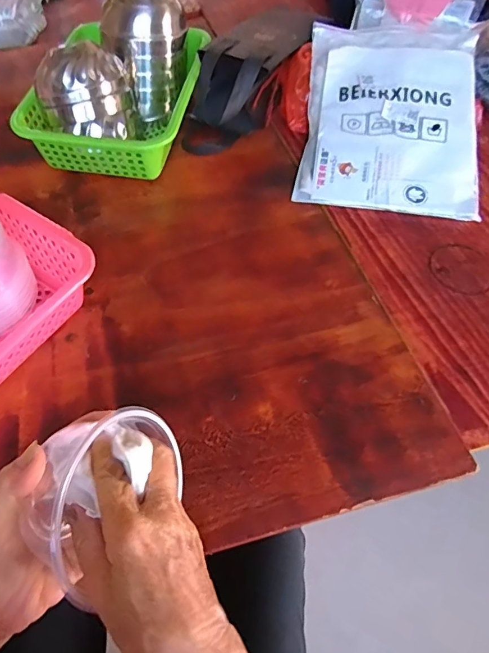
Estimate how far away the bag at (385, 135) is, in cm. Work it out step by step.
Edge pixels: (397, 25), (398, 213)
Real span ~ 25.7 cm
Apparent span = sqrt((398 - 397)**2 + (213 - 25)**2) = 188 px
Focal length ~ 450 px
Depth = focal length * real span / apparent span = 450 * 25.7 / 188 = 61.5 cm
